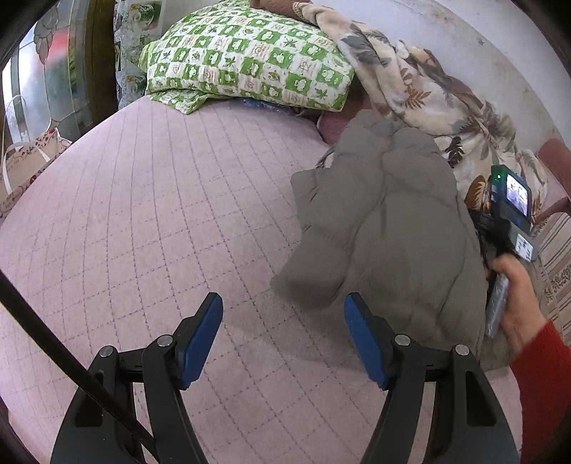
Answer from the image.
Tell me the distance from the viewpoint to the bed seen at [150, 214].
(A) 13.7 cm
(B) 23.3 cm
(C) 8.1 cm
(B) 23.3 cm
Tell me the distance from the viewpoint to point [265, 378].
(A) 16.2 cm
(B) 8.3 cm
(A) 16.2 cm
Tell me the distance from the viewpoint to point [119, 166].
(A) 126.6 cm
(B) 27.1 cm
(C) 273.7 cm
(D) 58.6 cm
(B) 27.1 cm
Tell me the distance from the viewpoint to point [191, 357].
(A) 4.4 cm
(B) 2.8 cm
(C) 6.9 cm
(C) 6.9 cm
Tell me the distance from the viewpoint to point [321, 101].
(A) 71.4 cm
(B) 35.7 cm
(B) 35.7 cm
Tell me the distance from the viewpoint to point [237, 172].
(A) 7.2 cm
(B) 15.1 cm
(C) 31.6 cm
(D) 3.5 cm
(C) 31.6 cm
